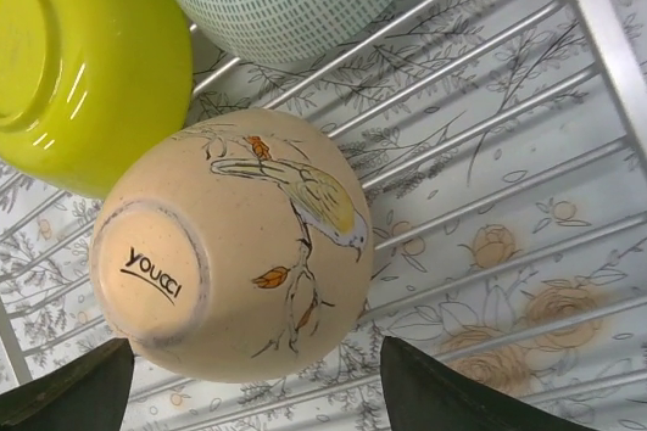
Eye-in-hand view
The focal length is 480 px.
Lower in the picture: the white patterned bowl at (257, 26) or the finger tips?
the finger tips
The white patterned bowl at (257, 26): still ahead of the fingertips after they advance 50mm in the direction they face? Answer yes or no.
yes
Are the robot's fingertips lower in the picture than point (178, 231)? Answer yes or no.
yes
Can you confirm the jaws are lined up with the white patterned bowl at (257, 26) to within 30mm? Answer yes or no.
no
